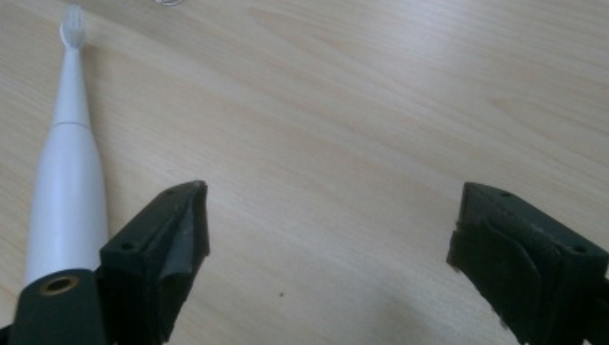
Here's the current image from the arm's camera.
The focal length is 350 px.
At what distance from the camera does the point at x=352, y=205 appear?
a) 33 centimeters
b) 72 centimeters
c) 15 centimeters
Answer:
c
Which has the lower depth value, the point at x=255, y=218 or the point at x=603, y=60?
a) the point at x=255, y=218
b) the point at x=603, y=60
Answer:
a
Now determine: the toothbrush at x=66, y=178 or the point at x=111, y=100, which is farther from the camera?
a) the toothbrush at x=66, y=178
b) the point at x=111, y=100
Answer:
b
